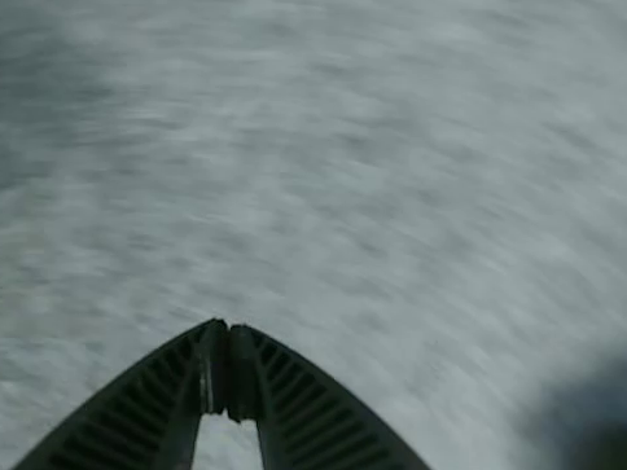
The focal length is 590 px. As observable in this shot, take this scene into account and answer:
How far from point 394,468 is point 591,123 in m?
0.176

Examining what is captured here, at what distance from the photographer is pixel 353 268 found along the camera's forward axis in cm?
22.3

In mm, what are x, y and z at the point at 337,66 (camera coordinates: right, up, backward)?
(9, 60, -211)

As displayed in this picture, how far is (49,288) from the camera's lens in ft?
0.710

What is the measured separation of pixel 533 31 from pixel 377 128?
6.4cm

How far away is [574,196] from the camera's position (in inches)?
8.82

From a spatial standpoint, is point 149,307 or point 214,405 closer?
point 214,405

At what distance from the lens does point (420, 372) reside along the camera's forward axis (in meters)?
0.232

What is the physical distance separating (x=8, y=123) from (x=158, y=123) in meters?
0.054

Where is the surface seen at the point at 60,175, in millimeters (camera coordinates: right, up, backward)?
(-92, 22, -210)

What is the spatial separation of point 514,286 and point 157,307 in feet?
0.446

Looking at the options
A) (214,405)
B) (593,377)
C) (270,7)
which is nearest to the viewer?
(214,405)

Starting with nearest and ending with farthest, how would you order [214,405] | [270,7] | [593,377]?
[214,405] → [270,7] → [593,377]

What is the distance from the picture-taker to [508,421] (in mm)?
238

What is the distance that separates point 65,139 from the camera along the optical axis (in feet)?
0.683

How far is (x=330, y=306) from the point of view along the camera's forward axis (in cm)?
22.4

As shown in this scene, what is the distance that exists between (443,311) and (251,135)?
99 mm

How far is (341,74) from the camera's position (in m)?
0.211

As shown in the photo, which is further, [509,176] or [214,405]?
[509,176]

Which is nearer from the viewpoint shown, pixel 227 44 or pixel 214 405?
pixel 214 405

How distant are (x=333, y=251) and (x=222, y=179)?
0.050m

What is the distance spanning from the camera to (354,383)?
0.231 m

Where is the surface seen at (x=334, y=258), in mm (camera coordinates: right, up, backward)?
(8, -9, -222)
